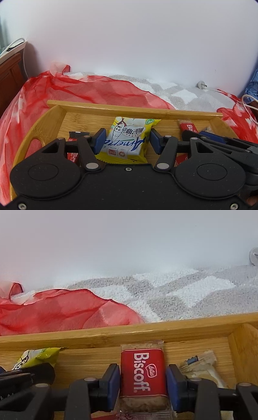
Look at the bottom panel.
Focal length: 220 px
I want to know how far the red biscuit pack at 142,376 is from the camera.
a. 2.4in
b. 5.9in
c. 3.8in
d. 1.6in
b. 5.9in
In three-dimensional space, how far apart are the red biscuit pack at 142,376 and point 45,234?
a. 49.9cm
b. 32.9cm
b. 32.9cm
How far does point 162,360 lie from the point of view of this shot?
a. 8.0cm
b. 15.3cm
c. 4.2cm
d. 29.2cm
b. 15.3cm
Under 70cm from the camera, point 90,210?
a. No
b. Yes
b. Yes
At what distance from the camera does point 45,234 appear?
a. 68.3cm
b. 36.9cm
b. 36.9cm
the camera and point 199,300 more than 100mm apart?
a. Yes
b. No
a. Yes
